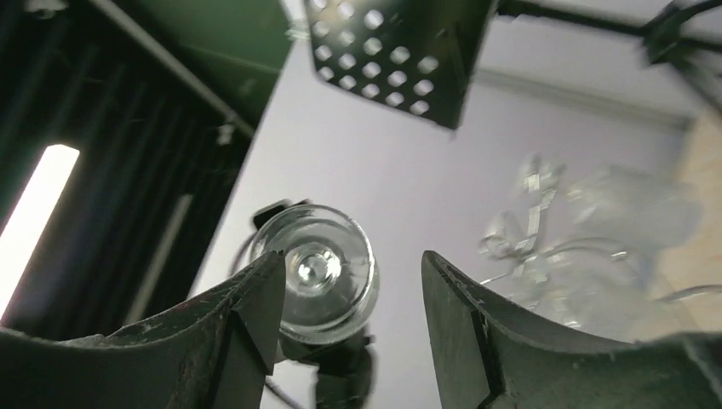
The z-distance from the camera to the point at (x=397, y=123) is 90 centimetres.
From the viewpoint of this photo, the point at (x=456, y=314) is 10 centimetres away.
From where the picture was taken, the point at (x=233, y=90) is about 219 centimetres away.
